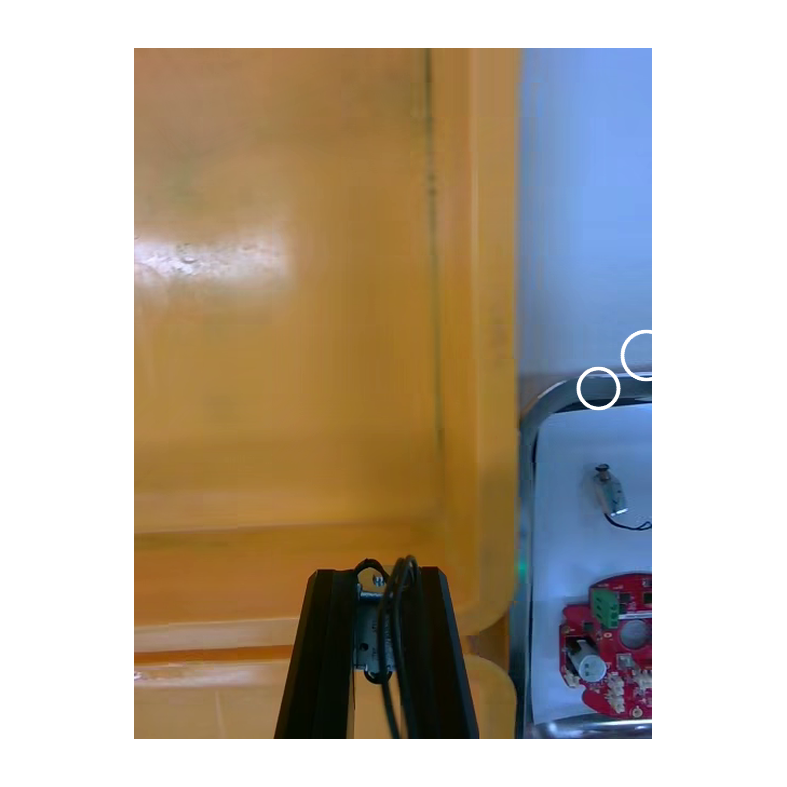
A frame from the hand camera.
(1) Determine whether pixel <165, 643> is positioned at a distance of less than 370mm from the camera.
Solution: Yes.
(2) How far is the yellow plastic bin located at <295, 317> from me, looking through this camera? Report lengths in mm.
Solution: 217
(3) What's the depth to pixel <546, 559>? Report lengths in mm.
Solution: 247
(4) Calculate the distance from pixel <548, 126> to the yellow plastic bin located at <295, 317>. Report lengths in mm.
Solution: 153
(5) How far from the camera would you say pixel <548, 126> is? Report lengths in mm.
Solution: 198
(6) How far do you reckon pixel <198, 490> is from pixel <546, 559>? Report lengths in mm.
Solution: 205
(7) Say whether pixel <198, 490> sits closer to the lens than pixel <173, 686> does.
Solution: No.
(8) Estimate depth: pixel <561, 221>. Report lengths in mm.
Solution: 208
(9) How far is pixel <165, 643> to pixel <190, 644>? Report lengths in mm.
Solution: 11
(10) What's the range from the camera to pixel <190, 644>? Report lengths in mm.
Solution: 184
